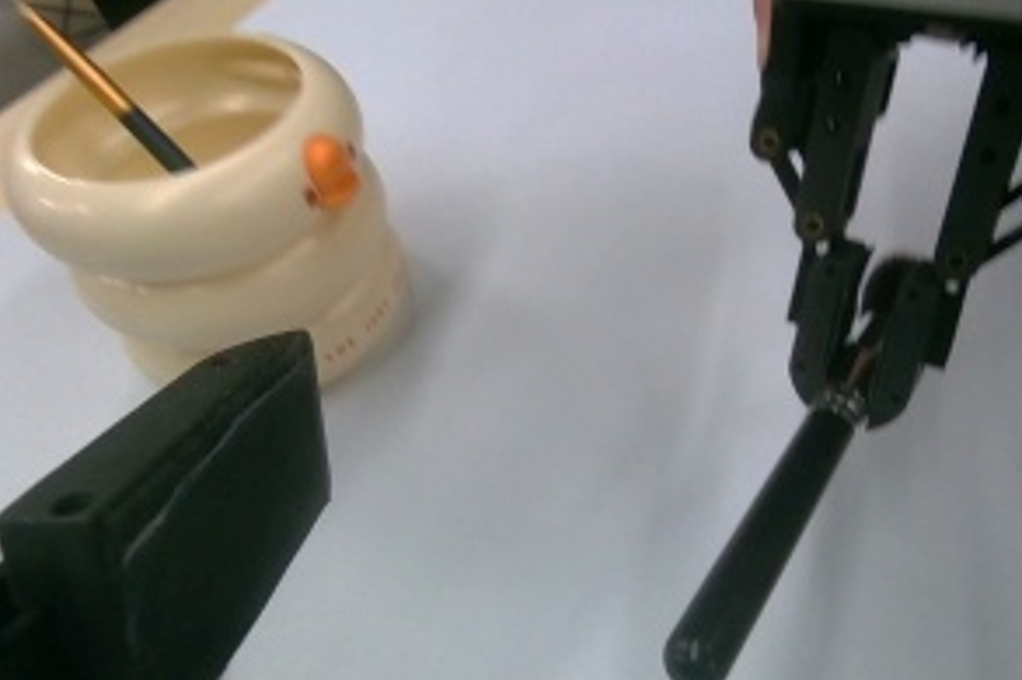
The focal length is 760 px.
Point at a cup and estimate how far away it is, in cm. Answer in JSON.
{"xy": [235, 249], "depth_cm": 21.5}
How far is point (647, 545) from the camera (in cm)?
23.5
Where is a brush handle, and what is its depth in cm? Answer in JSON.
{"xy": [720, 618], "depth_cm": 13.5}
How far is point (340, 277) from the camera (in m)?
0.250
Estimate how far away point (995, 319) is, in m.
0.294
